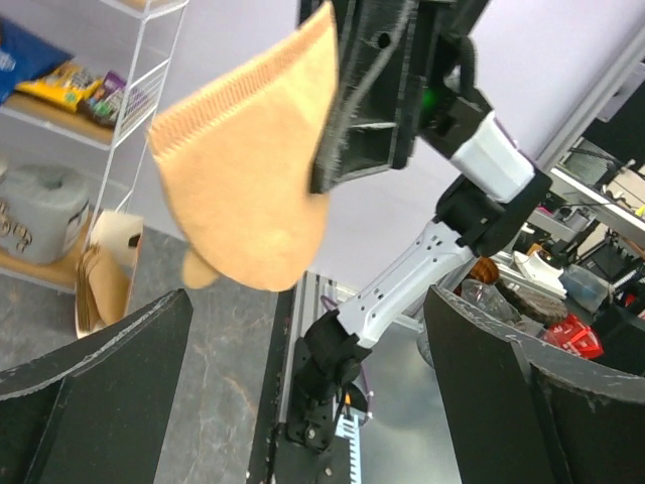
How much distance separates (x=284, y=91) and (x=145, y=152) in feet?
2.341

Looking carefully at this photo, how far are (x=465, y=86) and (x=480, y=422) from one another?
0.983ft

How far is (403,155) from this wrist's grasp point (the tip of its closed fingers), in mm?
124

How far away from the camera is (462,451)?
0.116m

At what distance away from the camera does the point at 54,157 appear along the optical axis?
0.724 m

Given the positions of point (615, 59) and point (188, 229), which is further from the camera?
point (615, 59)

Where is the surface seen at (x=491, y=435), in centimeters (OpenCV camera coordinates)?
(3.7, 4.3, 9.7)

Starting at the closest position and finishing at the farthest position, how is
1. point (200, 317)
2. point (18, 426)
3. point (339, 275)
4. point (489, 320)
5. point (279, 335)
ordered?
point (18, 426), point (489, 320), point (200, 317), point (279, 335), point (339, 275)

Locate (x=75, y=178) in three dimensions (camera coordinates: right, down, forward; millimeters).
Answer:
(-371, -94, 639)

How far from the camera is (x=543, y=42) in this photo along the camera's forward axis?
706 mm

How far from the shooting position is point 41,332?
558mm

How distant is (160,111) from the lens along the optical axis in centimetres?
75.2

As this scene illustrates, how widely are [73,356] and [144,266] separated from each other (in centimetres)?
70.0

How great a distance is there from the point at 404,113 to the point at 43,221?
55.3 centimetres

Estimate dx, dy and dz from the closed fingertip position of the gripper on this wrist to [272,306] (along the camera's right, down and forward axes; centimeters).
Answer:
(-8.8, 10.0, 66.0)

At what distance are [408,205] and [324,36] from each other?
71.6cm

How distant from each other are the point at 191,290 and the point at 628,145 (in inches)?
34.07

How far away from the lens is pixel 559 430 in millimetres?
71

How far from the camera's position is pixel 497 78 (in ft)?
2.412

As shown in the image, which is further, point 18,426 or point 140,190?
point 140,190

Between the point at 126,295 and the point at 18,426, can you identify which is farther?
the point at 126,295

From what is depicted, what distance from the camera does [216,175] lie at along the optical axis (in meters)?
0.127

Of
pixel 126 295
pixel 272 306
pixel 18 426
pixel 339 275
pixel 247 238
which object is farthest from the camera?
pixel 339 275

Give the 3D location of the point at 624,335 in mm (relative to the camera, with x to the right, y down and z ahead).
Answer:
(2042, 632, 2971)

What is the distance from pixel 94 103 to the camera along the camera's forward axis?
1.726 ft

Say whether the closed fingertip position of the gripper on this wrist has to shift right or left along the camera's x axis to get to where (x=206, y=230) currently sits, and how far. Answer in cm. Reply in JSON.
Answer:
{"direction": "left", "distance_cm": 3.0}

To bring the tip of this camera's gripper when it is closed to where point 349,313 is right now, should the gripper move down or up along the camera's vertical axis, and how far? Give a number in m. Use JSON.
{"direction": "down", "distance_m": 0.079}
